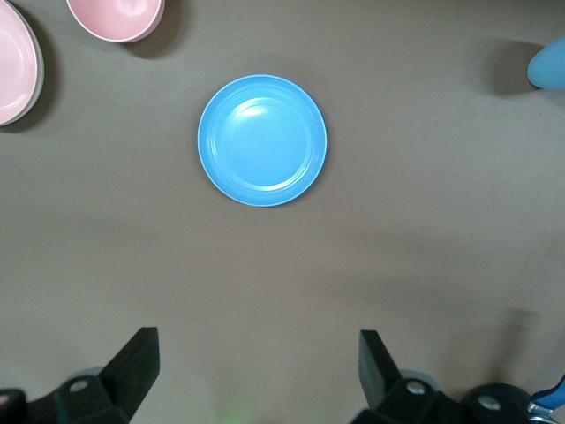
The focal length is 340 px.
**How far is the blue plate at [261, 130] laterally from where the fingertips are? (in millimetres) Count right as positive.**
-21

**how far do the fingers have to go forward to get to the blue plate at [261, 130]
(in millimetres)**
391

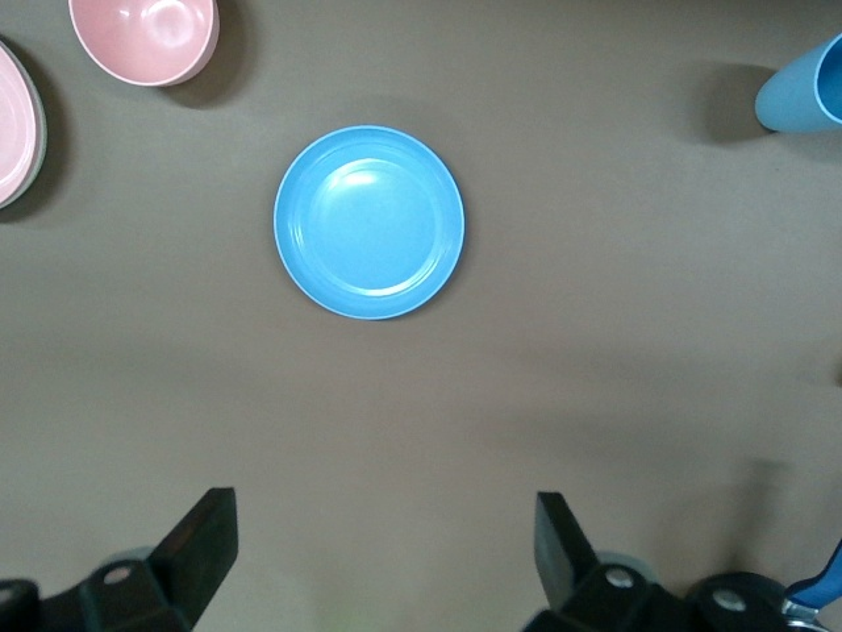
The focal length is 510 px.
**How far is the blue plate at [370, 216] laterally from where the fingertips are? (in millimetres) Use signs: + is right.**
-43

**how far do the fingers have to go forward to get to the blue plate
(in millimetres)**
397

